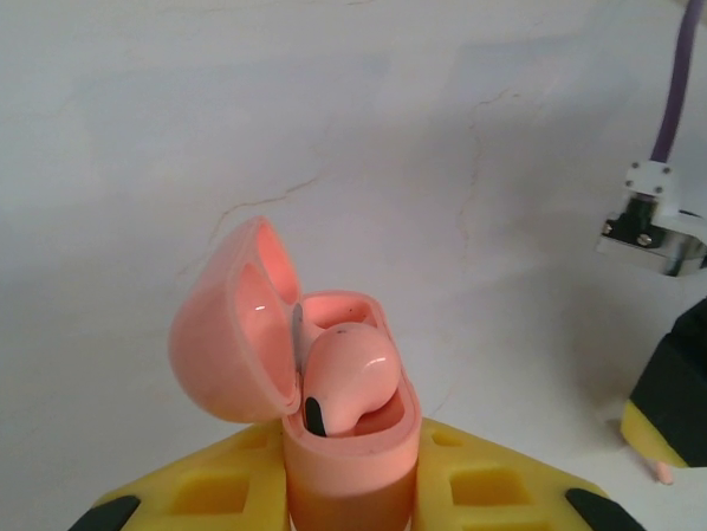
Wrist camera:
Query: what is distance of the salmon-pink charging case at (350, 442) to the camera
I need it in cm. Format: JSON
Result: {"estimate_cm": 6.4}
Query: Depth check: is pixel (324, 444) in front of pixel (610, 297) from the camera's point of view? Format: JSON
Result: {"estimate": true}
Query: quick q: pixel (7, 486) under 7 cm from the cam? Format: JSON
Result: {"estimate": false}
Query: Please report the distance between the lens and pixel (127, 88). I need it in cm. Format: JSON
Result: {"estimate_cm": 32.5}
